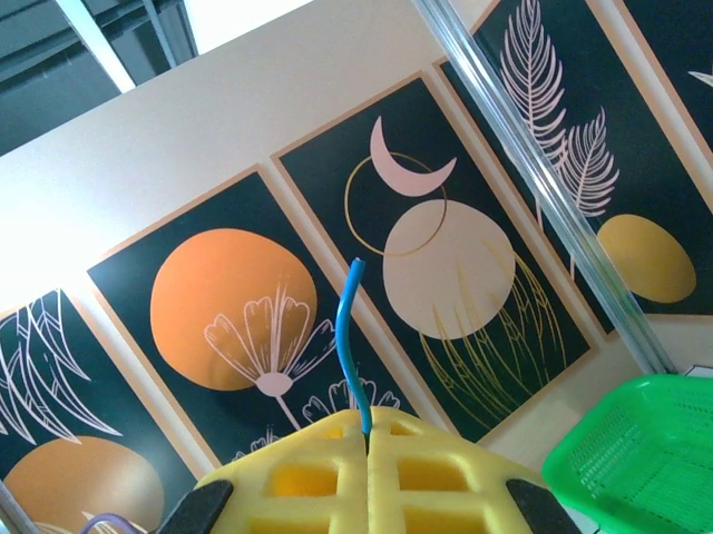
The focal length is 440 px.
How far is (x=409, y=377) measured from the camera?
0.77 meters

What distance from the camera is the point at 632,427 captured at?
2.234 ft

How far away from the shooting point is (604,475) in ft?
2.16

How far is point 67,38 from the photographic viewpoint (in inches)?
92.77

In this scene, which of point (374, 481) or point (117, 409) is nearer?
point (374, 481)

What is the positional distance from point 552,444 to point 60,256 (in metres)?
0.89

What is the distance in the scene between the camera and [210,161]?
0.71 meters

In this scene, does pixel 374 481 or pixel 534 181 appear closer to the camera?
pixel 374 481

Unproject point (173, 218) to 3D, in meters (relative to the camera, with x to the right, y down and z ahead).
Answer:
(-0.291, -0.085, 0.698)

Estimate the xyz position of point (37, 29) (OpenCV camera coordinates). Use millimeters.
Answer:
(-1640, -1247, 2245)

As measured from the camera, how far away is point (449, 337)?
78.9cm

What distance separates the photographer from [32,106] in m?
2.51

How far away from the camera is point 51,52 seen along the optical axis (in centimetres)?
236.3

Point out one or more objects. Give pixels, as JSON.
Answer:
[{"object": "blue cable", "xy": [343, 335]}]

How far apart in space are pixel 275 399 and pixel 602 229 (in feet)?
2.14

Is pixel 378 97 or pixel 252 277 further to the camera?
pixel 378 97

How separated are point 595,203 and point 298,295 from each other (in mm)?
546

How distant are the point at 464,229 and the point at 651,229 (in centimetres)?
29.8
